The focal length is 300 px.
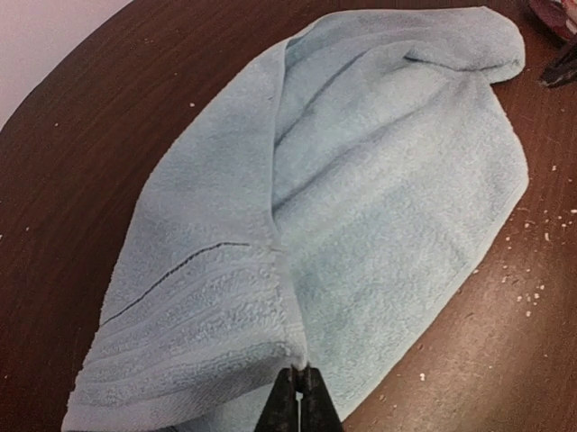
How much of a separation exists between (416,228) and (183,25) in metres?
0.329

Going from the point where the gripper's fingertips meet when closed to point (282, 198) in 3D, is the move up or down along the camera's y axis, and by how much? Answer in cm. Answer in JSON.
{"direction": "up", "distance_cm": 7.0}

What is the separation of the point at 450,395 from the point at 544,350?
0.265ft

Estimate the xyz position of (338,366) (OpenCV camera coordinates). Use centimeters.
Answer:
(2.4, 8.2, 16.2)

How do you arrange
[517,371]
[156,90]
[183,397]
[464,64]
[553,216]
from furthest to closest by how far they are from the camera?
[156,90] > [464,64] > [553,216] > [517,371] > [183,397]

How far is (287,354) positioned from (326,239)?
0.100 m

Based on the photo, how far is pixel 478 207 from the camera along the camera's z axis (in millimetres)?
185

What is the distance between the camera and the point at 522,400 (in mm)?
141

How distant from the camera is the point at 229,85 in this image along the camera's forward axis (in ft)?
0.723

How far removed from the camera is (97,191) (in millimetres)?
216

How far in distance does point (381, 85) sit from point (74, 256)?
27.3 centimetres

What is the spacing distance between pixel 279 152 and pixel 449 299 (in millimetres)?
148

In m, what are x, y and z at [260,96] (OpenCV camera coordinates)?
(-0.027, -0.097, 0.213)

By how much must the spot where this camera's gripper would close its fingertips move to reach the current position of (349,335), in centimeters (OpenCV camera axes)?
(3.0, 1.1, 7.4)

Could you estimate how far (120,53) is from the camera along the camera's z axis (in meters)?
0.280

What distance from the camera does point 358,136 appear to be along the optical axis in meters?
0.199

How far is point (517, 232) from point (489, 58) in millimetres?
171

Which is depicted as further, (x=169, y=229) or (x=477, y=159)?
(x=477, y=159)

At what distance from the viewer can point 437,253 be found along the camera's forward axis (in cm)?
17.8

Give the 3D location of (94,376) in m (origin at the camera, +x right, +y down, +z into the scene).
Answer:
(-0.111, 0.083, 0.127)

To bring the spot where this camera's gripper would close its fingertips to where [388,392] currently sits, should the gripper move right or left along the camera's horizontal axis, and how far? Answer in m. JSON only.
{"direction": "right", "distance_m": 0.053}

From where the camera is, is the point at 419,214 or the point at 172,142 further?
the point at 172,142

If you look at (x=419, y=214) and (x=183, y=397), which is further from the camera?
(x=419, y=214)

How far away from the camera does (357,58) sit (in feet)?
0.696

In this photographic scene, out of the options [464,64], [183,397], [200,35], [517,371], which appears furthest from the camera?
[200,35]

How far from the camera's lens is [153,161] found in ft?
0.720

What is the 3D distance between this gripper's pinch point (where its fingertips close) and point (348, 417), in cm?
8.9
